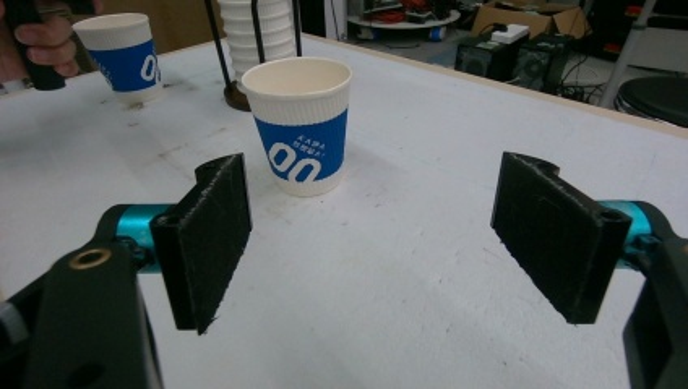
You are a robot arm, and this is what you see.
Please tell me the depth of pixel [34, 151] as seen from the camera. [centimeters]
36.1 cm.

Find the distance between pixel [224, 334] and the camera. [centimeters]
19.5 cm.

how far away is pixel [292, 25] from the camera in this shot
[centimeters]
41.8 cm.

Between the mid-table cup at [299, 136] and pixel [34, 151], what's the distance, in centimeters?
31.0 cm.

